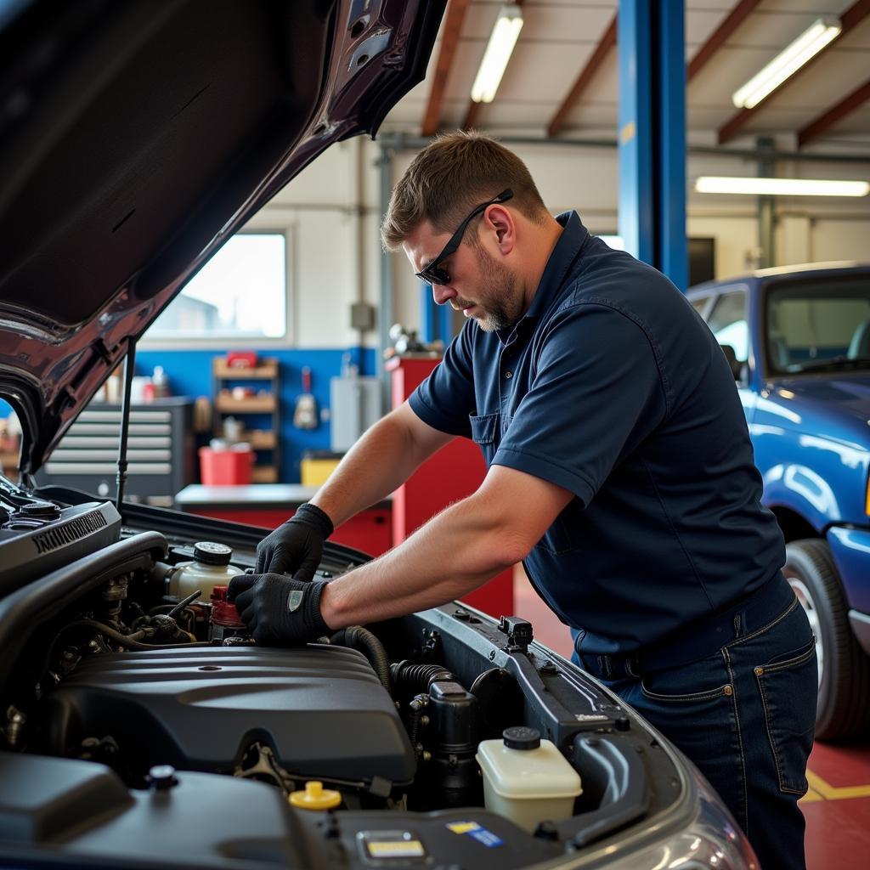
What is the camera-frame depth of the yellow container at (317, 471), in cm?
730.9
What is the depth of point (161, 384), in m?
8.859
